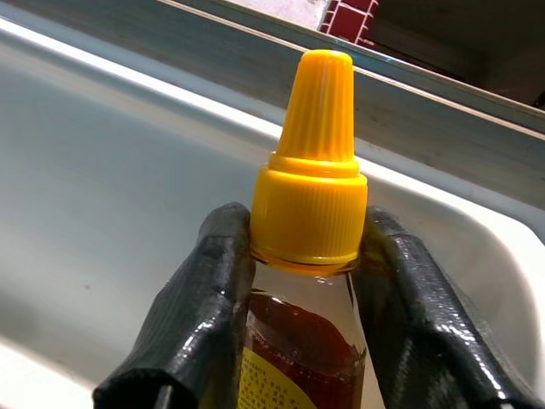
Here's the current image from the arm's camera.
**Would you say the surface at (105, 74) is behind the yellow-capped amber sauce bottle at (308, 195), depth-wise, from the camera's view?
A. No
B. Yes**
B

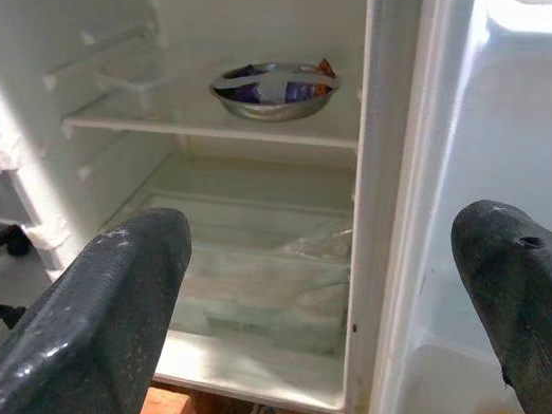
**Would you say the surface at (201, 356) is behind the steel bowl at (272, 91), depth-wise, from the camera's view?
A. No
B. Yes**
B

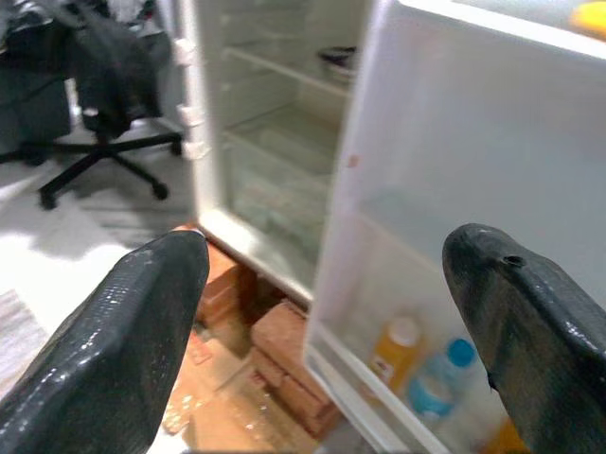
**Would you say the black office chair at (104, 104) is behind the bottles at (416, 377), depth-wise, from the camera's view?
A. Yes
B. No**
A

